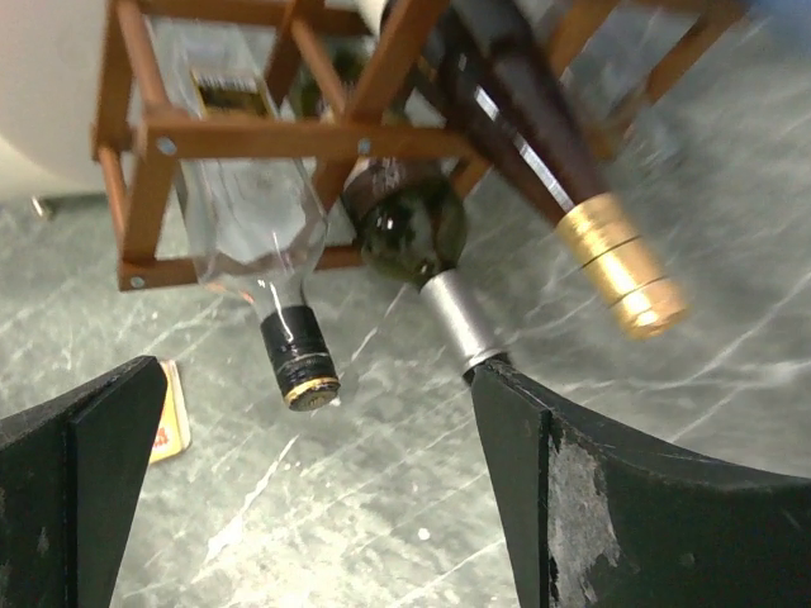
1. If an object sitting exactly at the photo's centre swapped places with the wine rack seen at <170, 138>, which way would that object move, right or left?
left
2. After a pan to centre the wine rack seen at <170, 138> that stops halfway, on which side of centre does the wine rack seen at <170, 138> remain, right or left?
left
